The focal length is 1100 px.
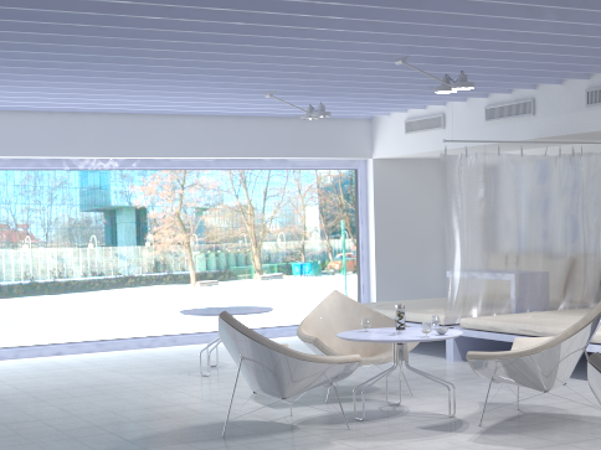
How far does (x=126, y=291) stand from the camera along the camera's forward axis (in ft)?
43.2

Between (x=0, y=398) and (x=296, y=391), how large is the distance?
2.86 meters

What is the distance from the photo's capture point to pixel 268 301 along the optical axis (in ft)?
46.3

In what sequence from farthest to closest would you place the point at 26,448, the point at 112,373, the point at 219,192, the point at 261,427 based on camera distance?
the point at 219,192, the point at 112,373, the point at 261,427, the point at 26,448

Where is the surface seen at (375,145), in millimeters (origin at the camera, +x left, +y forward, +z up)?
(-861, 12712, 907)

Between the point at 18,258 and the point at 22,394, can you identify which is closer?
the point at 22,394

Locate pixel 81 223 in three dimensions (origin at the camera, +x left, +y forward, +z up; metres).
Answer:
(2.58, 12.93, 0.01)

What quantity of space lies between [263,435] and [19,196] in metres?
6.91

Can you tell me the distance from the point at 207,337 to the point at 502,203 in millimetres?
3644

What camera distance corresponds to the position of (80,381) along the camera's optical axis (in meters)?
9.17

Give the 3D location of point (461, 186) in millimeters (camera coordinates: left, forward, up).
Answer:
(-1432, 9860, 339)

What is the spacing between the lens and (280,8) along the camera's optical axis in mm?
6245

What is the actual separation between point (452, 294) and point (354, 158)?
3195 millimetres

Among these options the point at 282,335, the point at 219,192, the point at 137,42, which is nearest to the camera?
the point at 137,42

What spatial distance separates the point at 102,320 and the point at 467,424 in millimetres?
7126

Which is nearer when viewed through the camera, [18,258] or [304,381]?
[304,381]

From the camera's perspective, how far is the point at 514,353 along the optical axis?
646cm

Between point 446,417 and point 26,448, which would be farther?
point 446,417

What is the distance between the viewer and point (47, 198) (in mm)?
12743

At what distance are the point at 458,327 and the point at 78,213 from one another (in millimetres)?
5173

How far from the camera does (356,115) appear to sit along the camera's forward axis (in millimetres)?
12642

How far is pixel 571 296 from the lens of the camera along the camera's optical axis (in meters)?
10.5

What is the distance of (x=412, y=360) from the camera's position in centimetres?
999
